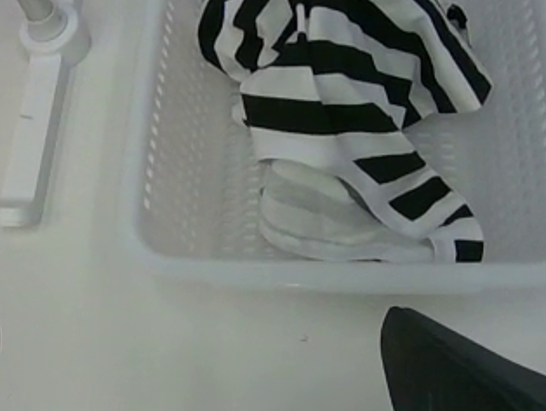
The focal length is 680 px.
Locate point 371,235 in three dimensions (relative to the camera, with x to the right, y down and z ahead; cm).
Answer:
(6.6, 2.1, 47.7)

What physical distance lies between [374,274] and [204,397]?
158 millimetres

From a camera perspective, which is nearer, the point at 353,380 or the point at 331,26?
the point at 331,26

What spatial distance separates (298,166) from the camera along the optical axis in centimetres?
43.8

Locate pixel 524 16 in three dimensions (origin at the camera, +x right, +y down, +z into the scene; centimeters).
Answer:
(16.5, -12.4, 47.5)

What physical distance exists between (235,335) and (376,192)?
0.444ft

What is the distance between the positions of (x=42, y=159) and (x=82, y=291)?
0.372ft

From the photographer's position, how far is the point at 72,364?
0.464 m

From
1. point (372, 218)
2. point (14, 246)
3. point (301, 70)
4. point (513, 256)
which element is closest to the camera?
point (301, 70)

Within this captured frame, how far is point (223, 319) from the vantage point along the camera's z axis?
0.475m

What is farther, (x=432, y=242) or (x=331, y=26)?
(x=432, y=242)

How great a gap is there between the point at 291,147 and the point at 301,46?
6.2 cm

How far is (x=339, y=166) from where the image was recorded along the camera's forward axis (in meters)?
0.431

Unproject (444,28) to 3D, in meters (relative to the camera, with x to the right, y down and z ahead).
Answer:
(0.109, -0.113, 0.458)

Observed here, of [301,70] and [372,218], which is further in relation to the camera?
[372,218]

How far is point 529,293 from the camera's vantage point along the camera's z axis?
1.549 feet

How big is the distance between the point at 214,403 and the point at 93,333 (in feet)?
0.333

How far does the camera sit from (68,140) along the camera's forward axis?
54.9 centimetres

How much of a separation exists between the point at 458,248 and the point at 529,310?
0.084 meters

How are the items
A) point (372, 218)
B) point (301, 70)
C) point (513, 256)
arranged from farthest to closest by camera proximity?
point (372, 218) > point (513, 256) > point (301, 70)

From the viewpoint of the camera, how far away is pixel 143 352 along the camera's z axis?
466 mm

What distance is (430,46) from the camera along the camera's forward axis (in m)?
0.460

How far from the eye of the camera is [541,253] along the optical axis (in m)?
0.397
